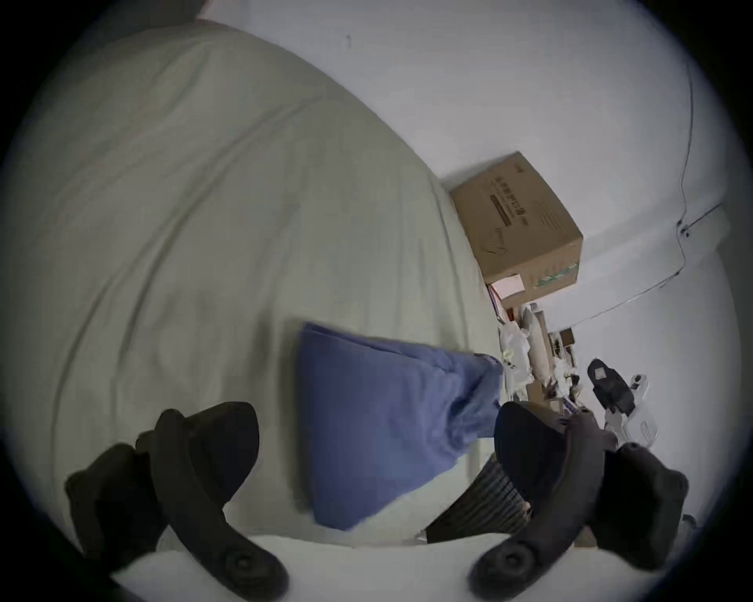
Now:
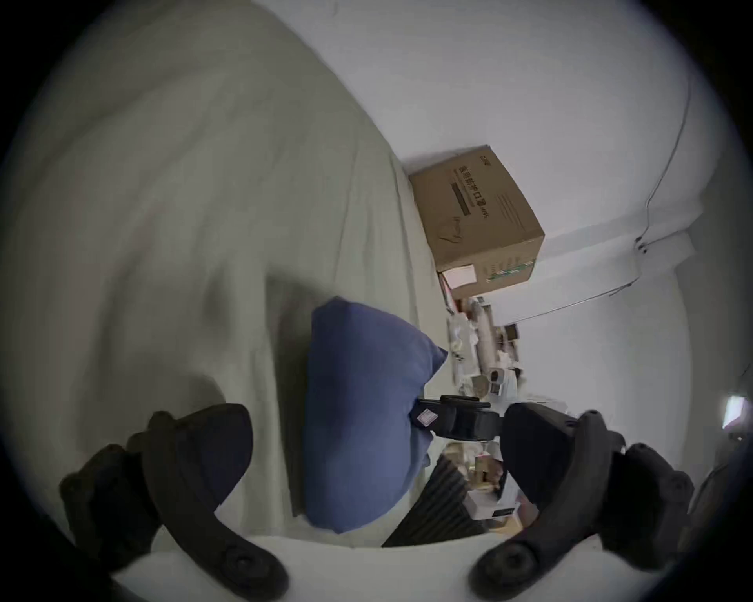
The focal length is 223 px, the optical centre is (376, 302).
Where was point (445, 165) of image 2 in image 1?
[482, 178]
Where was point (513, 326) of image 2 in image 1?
[569, 330]
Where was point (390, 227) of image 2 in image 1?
[437, 252]
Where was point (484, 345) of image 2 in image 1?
[537, 352]
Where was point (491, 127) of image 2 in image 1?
[518, 133]
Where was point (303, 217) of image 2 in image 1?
[371, 260]
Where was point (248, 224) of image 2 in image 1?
[338, 273]
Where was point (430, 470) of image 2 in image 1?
[479, 464]
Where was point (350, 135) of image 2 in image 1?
[392, 172]
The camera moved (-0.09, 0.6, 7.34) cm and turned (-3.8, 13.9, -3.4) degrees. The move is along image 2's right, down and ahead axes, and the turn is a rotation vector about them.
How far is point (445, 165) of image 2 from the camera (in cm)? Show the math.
Match in image 1: (482, 178)
Lens distortion: too large to triangulate
Depth by eye ~ 100.9 cm
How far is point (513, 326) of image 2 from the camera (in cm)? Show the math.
Match in image 1: (569, 330)
Lens distortion: too large to triangulate
Depth by eye ~ 280.7 cm
